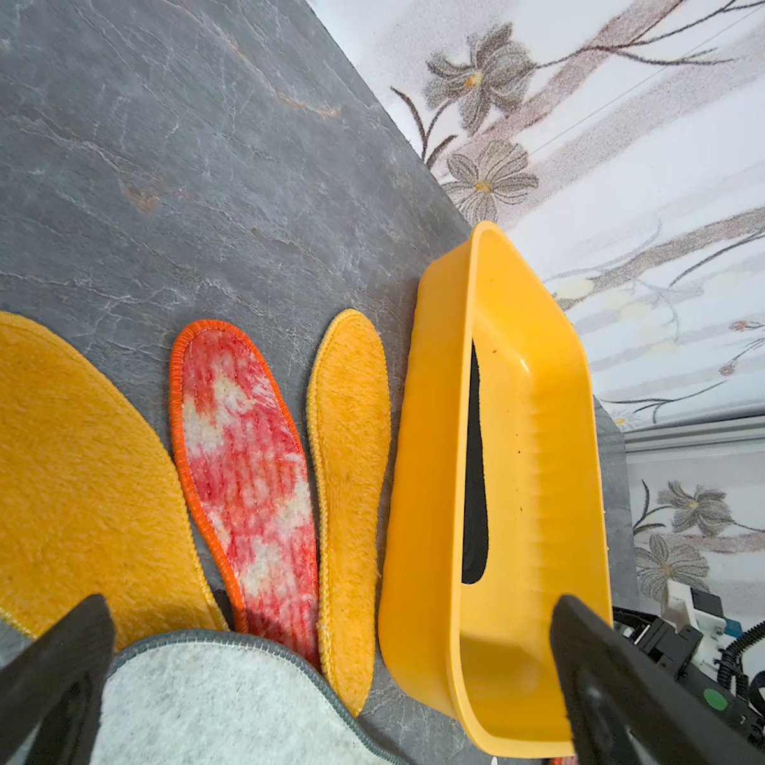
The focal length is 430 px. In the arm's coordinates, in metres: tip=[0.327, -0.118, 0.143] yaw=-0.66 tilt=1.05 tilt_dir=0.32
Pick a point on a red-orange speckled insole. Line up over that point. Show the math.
Red-orange speckled insole: pixel (242, 466)
Going straight down, the gripper lands at: (131, 581)
Offset right in the picture ≈ 0.050 m
Offset up in the picture ≈ 0.049 m
Picture right, in the arm's axes = (cos(yaw), sin(yaw)) = (cos(-0.66), sin(-0.66)) = (0.790, -0.613)
Picture up, in the arm's axes = (-sin(yaw), cos(yaw)) = (0.613, 0.790)
Move = offset right × picture right + offset up × picture up = 0.050 × (0.790, -0.613) + 0.049 × (0.613, 0.790) = (0.070, 0.008) m
Target = tip + move = (0.327, -0.118) + (0.070, 0.008) = (0.397, -0.110) m
Length of the move = √(0.070² + 0.008²) = 0.070 m
Lined up already (within 0.02 m)? 0.070 ≥ 0.02, so no
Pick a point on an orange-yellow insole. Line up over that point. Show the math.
Orange-yellow insole: pixel (38, 466)
Going straight down, the gripper lands at: (131, 581)
Offset right in the picture ≈ -0.040 m
Offset up in the picture ≈ 0.041 m
Picture right, in the arm's axes = (cos(yaw), sin(yaw)) = (cos(-0.66), sin(-0.66)) = (0.790, -0.613)
Picture up, in the arm's axes = (-sin(yaw), cos(yaw)) = (0.613, 0.790)
Move = offset right × picture right + offset up × picture up = -0.040 × (0.790, -0.613) + 0.041 × (0.613, 0.790) = (-0.006, 0.057) m
Target = tip + move = (0.327, -0.118) + (-0.006, 0.057) = (0.321, -0.061) m
Length of the move = √((-0.006)² + 0.057²) = 0.057 m
Lined up already (within 0.02 m)? 0.057 ≥ 0.02, so no
